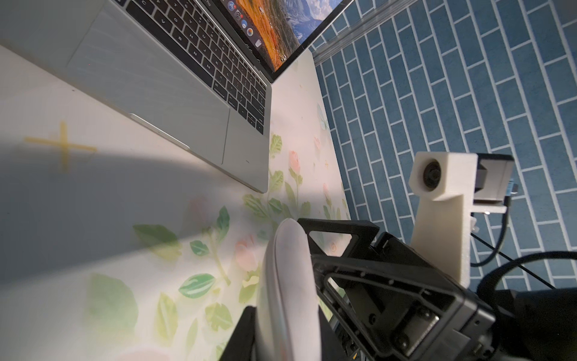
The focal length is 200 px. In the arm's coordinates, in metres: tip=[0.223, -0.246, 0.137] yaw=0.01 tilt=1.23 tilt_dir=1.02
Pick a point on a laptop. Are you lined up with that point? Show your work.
Laptop: pixel (183, 63)
Where the gripper would land if it went straight down: (150, 304)
Gap right in the image ≈ -0.032 m, after correcting for the viewing angle (in raw pixels, the point is right of the landing spot)
Gap up in the image ≈ 0.221 m
Image right, in the arm's axes = (cos(yaw), sin(yaw)) = (cos(0.01), sin(0.01)) = (1.000, 0.010)
Image up, in the arm's axes = (-sin(yaw), cos(yaw)) = (-0.010, 1.000)
Move = gap right · image right + gap up · image up = -0.032 · (1.000, 0.010) + 0.221 · (-0.010, 1.000) = (-0.034, 0.221) m
New position = tip + move = (0.223, -0.246) + (-0.034, 0.221) = (0.189, -0.025) m
Length of the move = √((-0.034)² + 0.221²) = 0.224 m
Lined up (within 0.02 m)? 0.224 ≥ 0.02, so no
